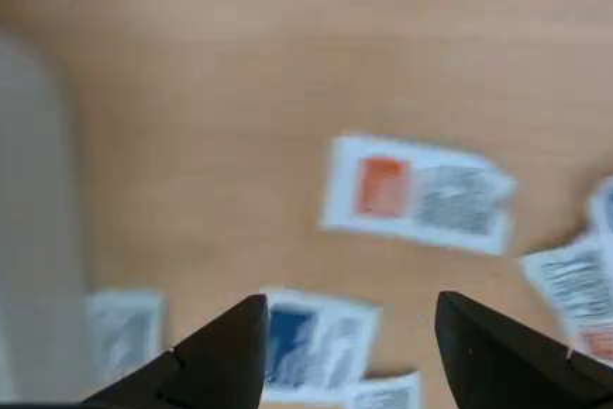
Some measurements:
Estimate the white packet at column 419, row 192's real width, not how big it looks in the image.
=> 33 millimetres.
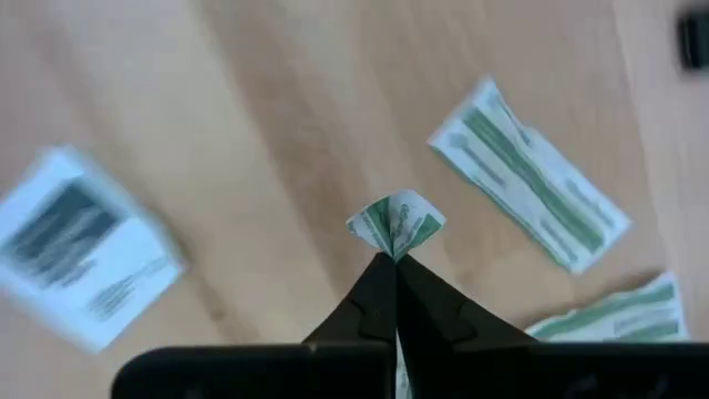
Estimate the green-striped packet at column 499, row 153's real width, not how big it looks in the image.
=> 32 millimetres.
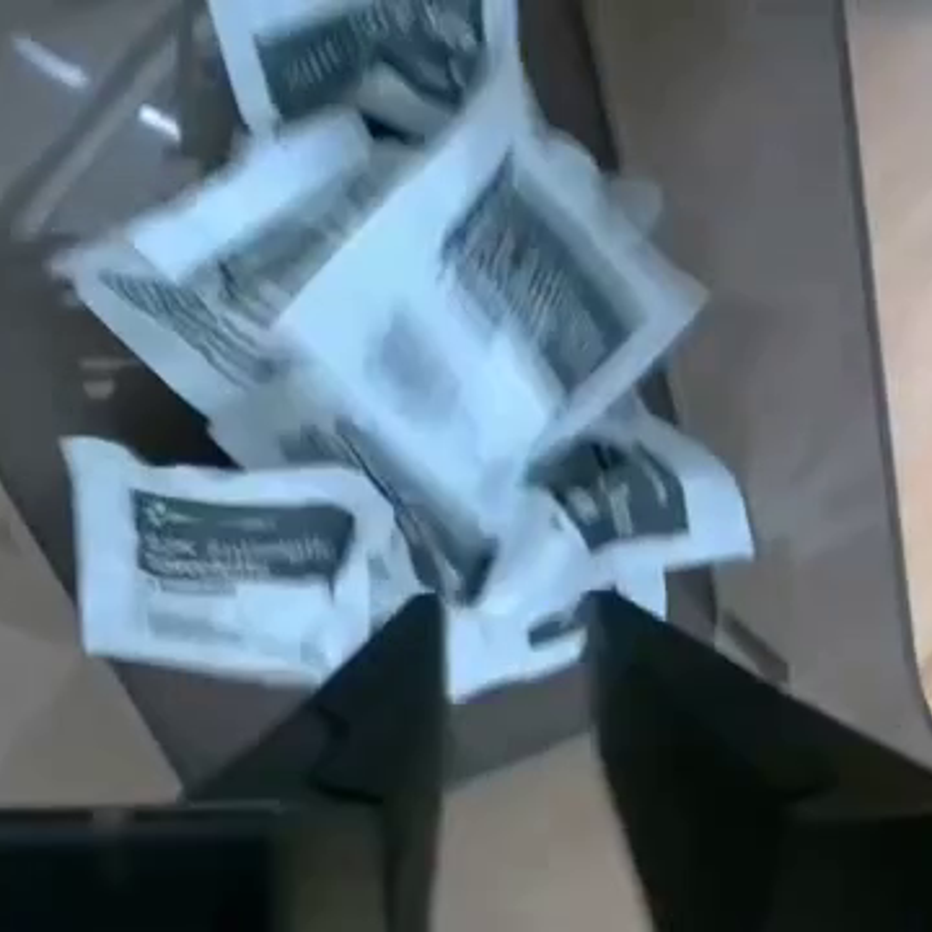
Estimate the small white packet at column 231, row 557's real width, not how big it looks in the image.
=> 49 millimetres.
